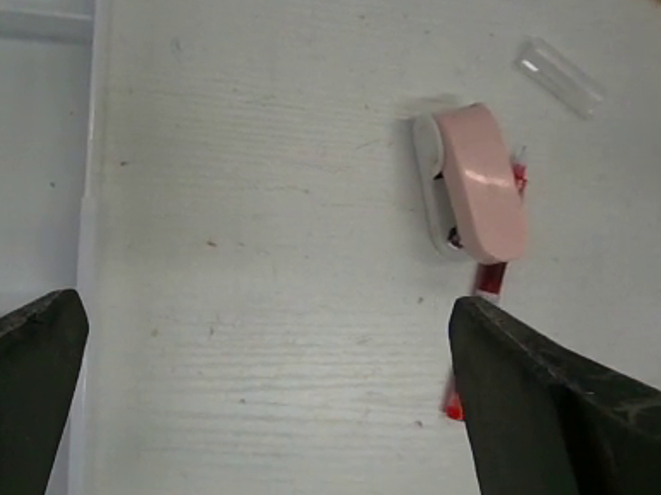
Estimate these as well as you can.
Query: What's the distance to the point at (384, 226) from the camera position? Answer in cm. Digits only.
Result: 29.2
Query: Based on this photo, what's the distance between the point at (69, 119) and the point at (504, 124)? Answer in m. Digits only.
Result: 0.185
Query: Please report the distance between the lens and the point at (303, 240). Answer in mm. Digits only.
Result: 284
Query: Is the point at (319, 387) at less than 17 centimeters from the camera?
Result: no
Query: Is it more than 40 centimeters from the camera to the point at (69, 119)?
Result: no
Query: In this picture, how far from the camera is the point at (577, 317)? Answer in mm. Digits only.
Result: 318
